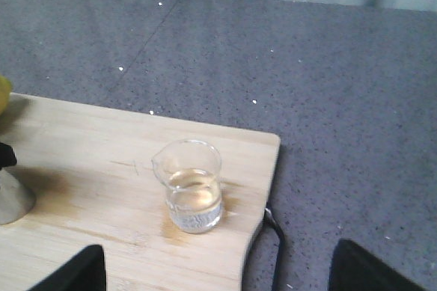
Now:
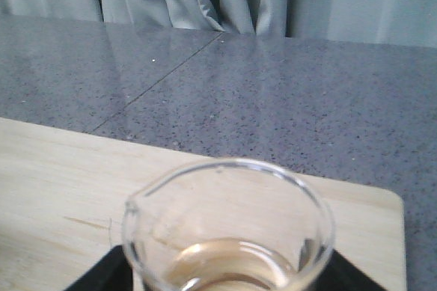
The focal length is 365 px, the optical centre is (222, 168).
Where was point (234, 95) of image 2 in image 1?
[195, 63]
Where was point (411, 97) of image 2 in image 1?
[313, 58]
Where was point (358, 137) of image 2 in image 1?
[272, 94]
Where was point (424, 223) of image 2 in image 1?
[294, 148]
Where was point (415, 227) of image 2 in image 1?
[289, 152]
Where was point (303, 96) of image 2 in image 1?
[242, 61]
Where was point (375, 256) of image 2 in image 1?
[259, 169]
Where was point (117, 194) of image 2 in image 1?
[134, 146]
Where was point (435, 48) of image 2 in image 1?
[345, 6]
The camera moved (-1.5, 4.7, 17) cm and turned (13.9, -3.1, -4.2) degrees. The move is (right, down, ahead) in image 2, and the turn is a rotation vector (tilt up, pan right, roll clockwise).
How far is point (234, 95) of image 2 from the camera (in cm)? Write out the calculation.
Match in image 1: (195, 63)
Lens distortion: small
With the camera's turn undone = (195, 63) rotated by (-13.9, 3.1, 4.2) degrees = (220, 153)
Parallax in y = 153 − 95 = 58 px
Pixels from centre = 153 − 168 = -15 px
Depth = (focal length × move down − pixels from centre × move ahead) ÷ parallax = (365 × 4.7 − (-15) × 17) ÷ 58 = (1715.5 − (-255)) ÷ 58 = 1970.5 ÷ 58 = 34.0 cm
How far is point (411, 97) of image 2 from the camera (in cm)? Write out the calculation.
Match in image 1: (313, 58)
Lens distortion: small
With the camera's turn undone = (313, 58) rotated by (-13.9, 3.1, 4.2) degrees = (335, 156)
Parallax in x = 335 − 411 = -76 px
Pixels from centre = 335 − 222 = 113 px
Depth = (focal length × move right − pixels from centre × move ahead) ÷ parallax = (365 × (-1.5) − 113 × 17) ÷ (-76) = (-547.5 − 1921) ÷ (-76) = -2468.5 ÷ (-76) = 32.5 cm
